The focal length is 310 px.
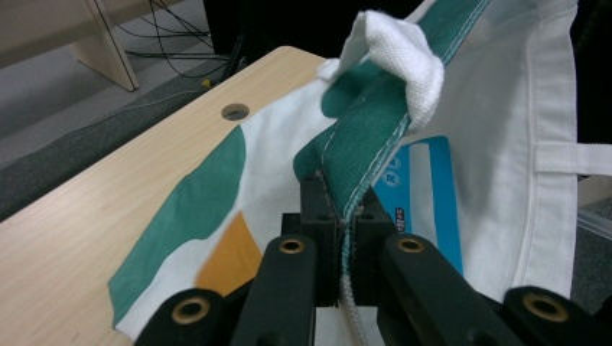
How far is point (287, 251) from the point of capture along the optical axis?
7.0 centimetres

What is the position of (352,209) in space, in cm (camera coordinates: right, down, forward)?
(1.3, 1.0, 8.7)

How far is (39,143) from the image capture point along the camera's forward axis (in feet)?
4.68

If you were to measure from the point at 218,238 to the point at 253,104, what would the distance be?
11.45 inches

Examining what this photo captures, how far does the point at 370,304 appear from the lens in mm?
80

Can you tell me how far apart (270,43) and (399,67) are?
1555 mm

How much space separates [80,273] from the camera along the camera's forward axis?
35.7 cm

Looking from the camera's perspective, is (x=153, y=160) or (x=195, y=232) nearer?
(x=195, y=232)

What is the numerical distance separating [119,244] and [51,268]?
0.239 ft

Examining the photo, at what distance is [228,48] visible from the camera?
5.180ft

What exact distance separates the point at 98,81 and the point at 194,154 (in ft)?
5.57

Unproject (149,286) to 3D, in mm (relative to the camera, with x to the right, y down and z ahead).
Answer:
(-173, 125, 343)

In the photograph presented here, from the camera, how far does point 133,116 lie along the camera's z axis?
5.186 ft

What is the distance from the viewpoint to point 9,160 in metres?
1.35

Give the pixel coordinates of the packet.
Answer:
(425,195)

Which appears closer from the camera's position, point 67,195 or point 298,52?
point 67,195

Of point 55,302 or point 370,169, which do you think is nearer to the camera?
point 370,169

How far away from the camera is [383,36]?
0.09 metres
